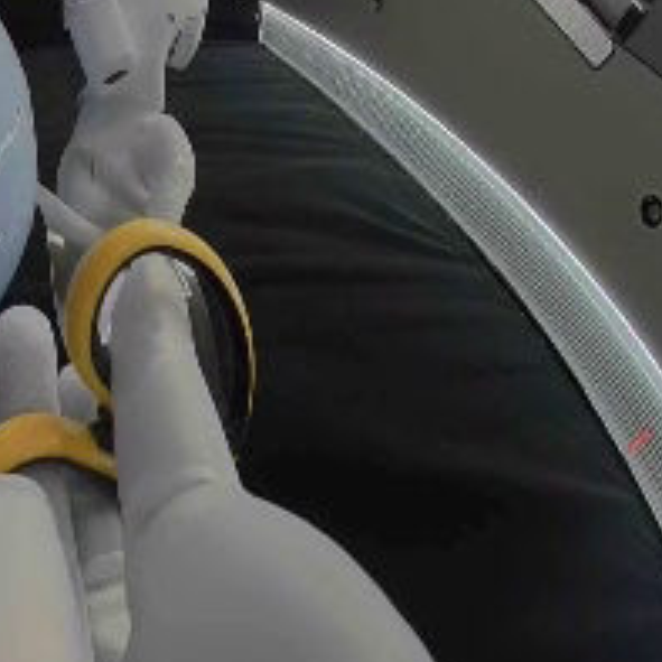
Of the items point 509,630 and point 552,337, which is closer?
point 509,630

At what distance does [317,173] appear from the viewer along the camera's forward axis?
5.538 feet

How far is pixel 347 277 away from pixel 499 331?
1.706 ft

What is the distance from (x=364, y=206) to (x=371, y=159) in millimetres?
366

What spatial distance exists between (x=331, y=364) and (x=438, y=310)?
0.464 m

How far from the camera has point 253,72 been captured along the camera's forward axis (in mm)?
2247

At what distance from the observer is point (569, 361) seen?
151.6 centimetres

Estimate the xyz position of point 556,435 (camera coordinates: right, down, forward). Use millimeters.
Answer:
(667, 200, 1280)

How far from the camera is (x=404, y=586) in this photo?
814mm

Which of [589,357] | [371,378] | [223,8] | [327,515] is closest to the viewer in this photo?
[327,515]

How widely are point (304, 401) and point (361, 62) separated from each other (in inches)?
62.33

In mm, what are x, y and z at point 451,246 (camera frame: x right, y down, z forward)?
(441, -253, 1694)

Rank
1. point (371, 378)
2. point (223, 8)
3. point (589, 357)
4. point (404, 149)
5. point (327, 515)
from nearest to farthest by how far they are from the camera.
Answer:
point (327, 515) → point (371, 378) → point (589, 357) → point (404, 149) → point (223, 8)

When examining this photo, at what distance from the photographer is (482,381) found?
1279 millimetres

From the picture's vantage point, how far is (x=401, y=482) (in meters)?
0.959

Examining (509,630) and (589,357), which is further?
(589,357)

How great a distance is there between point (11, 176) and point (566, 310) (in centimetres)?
163.7

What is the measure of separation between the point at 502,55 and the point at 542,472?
1132 millimetres

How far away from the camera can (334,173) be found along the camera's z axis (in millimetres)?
1731

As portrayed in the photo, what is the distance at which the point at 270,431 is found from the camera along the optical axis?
2.990 ft

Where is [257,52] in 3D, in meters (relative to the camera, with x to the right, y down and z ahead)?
(-0.338, -1.289, 2.506)

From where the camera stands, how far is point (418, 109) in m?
1.876
